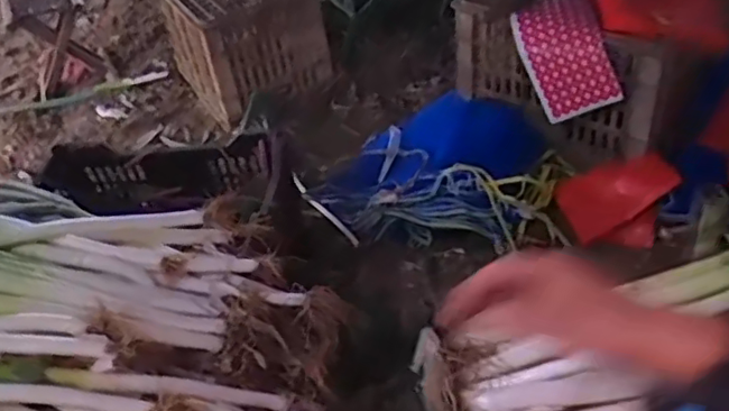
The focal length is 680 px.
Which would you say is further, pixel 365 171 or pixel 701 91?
pixel 365 171

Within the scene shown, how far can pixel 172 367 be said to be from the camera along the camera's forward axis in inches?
33.98

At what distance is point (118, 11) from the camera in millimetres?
2452

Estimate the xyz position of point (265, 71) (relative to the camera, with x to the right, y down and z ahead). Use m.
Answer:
(-0.261, -0.353, 1.792)

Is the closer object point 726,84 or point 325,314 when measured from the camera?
point 325,314

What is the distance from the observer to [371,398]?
106.5cm

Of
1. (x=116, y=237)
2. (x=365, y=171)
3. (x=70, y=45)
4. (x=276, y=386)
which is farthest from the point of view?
(x=70, y=45)

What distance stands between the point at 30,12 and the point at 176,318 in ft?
4.717

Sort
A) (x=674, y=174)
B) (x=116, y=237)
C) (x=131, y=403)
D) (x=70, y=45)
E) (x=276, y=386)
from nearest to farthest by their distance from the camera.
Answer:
1. (x=131, y=403)
2. (x=276, y=386)
3. (x=116, y=237)
4. (x=674, y=174)
5. (x=70, y=45)

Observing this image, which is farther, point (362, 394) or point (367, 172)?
point (367, 172)

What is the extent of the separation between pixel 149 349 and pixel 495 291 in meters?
0.516

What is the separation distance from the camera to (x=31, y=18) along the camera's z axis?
1.934 metres

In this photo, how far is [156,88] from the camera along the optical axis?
2.019m

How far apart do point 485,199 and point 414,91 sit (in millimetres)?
604

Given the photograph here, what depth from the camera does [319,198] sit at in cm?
150.1

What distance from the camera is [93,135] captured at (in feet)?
6.157

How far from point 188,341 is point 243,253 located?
218 millimetres

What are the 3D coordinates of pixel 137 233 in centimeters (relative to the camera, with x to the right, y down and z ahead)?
(-33.9, 4.1, 101.6)

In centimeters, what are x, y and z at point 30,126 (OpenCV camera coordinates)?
(-94.5, -22.4, 192.7)

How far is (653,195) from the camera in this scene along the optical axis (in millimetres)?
1288

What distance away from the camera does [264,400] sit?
863 millimetres

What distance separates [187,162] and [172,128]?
57.8 cm

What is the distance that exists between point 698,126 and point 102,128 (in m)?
1.481
